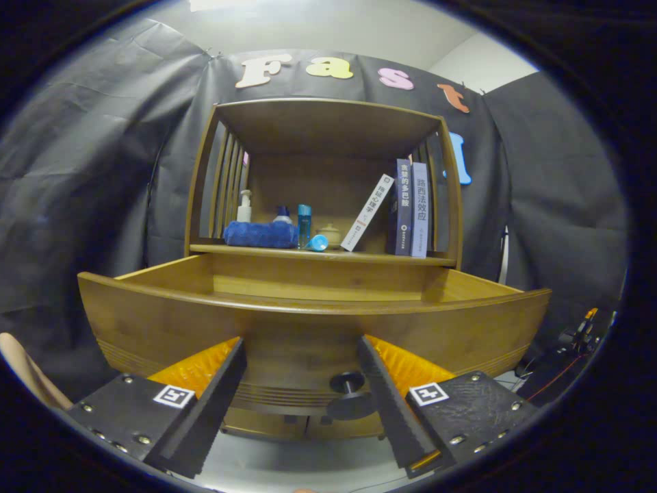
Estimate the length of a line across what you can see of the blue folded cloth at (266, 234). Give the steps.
Physical size ≈ 16.9 cm
Opposite edges: (224, 234), (298, 234)
Apparent size = 298 − 224 = 74 px
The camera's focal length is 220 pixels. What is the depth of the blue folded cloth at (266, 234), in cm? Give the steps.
Depth = focal length × physical size ÷ apparent size = 220 × 16.9 ÷ 74 = 50.2 cm
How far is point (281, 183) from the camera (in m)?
0.72
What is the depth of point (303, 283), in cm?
46.8
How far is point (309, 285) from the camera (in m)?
0.47
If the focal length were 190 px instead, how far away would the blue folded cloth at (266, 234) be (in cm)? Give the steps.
Depth = focal length × physical size ÷ apparent size = 190 × 16.9 ÷ 74 = 43.4 cm
